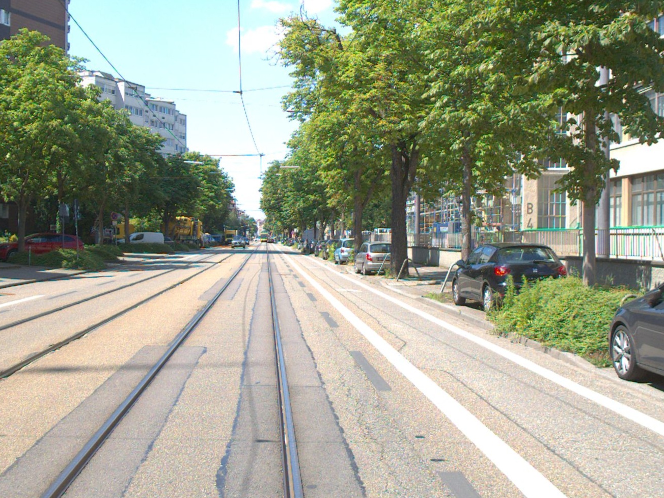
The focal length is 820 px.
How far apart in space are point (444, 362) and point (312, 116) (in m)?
39.4

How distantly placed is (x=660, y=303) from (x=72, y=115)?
3321 centimetres

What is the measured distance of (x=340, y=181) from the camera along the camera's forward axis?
155 ft

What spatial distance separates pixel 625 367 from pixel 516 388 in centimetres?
197

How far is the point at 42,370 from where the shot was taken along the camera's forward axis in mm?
9022

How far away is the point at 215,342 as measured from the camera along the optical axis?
1161 centimetres

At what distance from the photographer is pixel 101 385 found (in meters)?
8.21

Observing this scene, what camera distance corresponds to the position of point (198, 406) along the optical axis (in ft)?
24.4

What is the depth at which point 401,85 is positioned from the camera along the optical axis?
29004mm

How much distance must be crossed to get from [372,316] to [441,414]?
9.24 meters

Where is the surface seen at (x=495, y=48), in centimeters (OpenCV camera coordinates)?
(280, -329, 1427)

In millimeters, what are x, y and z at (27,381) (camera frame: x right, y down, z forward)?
(-3189, 1318, 8477)

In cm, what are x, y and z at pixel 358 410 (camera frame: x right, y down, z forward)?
(23, 135, 728)

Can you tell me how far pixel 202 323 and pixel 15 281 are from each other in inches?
595

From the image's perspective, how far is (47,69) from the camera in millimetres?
38929

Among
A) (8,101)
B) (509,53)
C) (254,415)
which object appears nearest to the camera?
(254,415)

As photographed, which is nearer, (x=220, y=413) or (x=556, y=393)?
(x=220, y=413)

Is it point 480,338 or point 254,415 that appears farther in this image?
point 480,338

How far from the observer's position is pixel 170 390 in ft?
26.7

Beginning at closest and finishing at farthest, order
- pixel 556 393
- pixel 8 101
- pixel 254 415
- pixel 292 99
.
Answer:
1. pixel 254 415
2. pixel 556 393
3. pixel 8 101
4. pixel 292 99

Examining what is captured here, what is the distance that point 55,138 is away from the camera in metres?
39.2

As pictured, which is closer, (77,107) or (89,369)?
(89,369)

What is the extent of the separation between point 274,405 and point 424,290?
62.5ft
